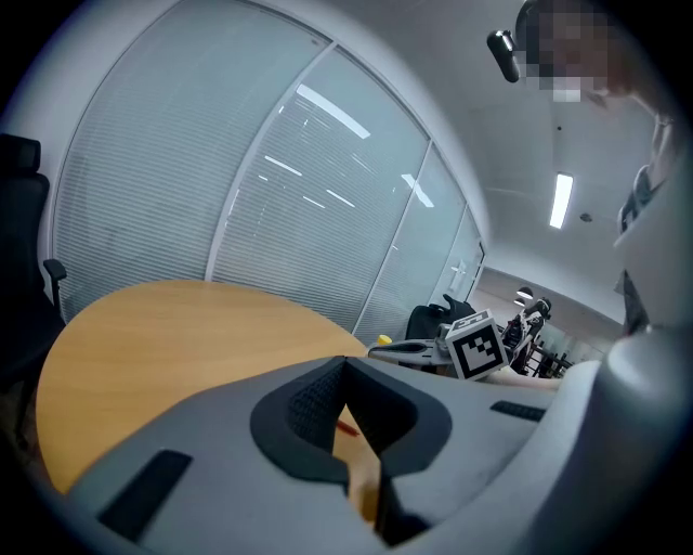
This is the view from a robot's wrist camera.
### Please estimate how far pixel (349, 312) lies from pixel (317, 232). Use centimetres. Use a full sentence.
Going straight from pixel (349, 312) to pixel (317, 232) covers 67.7 centimetres.

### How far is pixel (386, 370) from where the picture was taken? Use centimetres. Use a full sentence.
Seen from the camera, pixel (386, 370) lies at a depth of 8.5 centimetres.

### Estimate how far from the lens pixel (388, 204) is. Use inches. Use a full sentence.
Measured from the camera, pixel (388, 204) is 44.6 inches away.

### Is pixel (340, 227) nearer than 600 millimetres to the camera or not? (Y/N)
N.

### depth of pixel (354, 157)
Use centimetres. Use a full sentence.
From the viewpoint of this photo, pixel (354, 157) is 88.2 centimetres away.

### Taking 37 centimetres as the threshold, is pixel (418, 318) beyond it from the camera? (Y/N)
Y.

